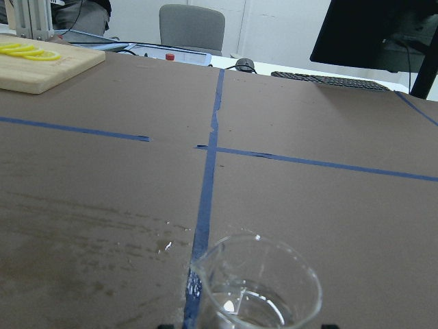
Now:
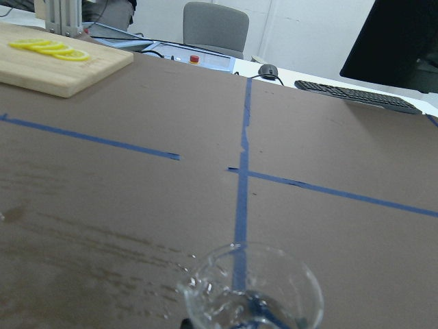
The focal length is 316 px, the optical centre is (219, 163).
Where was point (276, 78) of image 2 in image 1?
[253, 70]
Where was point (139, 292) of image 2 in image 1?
[104, 251]
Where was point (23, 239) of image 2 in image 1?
out of view
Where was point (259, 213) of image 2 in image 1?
[225, 181]
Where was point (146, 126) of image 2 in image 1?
[116, 114]
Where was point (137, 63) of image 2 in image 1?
[109, 61]
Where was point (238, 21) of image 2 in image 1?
[214, 21]
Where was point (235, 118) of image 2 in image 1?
[206, 103]
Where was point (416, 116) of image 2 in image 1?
[385, 94]
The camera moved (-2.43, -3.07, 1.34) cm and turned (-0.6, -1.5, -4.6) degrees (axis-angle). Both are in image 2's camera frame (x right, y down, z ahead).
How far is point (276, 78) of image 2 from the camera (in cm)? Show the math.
Match in image 1: (253, 70)
Lens distortion: small
Without the rotation = (253, 70) rotated by (0.6, 1.5, 4.6) degrees = (269, 69)
Parallax in y = 69 - 78 = -9 px, too small to triangulate
Estimated depth ≈ 116.1 cm
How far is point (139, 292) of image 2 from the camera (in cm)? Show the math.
Match in image 1: (104, 251)
Lens distortion: small
Without the rotation = (104, 251) rotated by (0.6, 1.5, 4.6) degrees = (107, 238)
Parallax in y = 238 - 292 = -54 px
Pixels from centre = 238 - 163 = 75 px
Depth = (focal length · move down - pixels from centre · move ahead) / parallax = (316 · (-3.07) - 75 · 1.34) / (-54) = (-970.12 - 100.5) / (-54) = -1070.62 / (-54) = 19.8 cm
